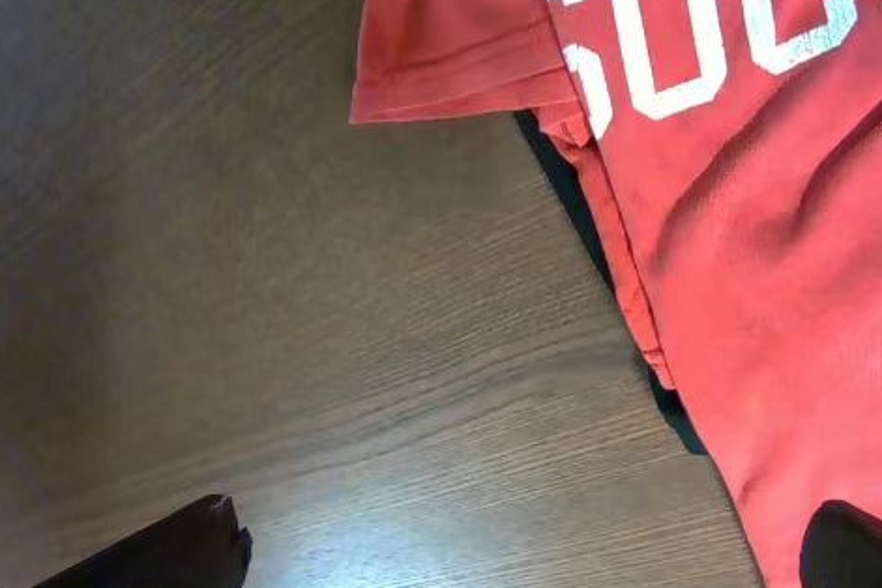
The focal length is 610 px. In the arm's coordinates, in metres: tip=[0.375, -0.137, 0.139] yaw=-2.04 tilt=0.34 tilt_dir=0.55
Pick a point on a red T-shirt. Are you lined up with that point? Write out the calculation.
Red T-shirt: pixel (837, 133)
Going straight down, the gripper lands at: (628, 323)
Error right in the image ~ 0.057 m
Error up in the image ~ 0.062 m
Image right, in the arm's axes = (cos(yaw), sin(yaw)) = (cos(-2.04), sin(-2.04)) = (-0.452, -0.892)
Image up, in the arm's axes = (-sin(yaw), cos(yaw)) = (0.892, -0.452)
Move = error right * image right + error up * image up = 0.057 * (-0.452, -0.892) + 0.062 * (0.892, -0.452) = (0.030, -0.079) m
Goal = tip + move = (0.375, -0.137) + (0.030, -0.079) = (0.405, -0.216) m
Distance to move = sqrt(0.030**2 + (-0.079)**2) = 0.085 m
Lined up (within 0.02 m)? 0.085 >= 0.02, so no
